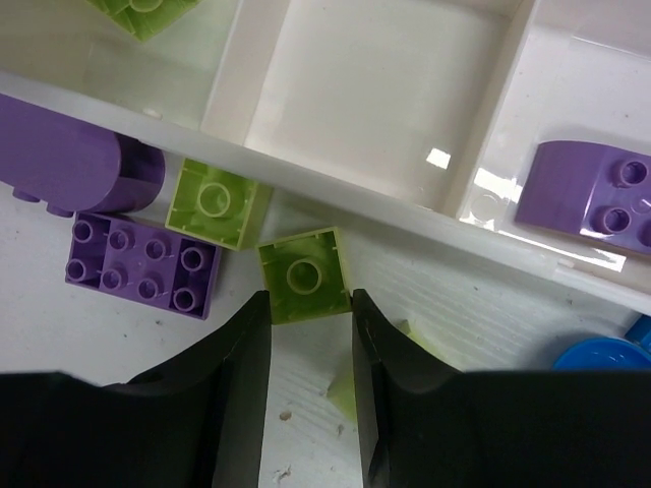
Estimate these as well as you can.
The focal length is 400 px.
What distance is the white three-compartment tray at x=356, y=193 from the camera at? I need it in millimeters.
It's 104 millimeters away.
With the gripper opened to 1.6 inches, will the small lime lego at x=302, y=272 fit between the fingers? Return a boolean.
True
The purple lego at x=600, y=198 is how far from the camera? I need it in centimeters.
About 13.4 centimeters.
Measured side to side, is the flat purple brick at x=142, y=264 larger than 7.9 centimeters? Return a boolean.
False
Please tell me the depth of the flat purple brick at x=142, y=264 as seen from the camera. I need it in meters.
The camera is 0.160 meters from the flat purple brick at x=142, y=264.
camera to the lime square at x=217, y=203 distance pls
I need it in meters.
Roughly 0.154 meters.
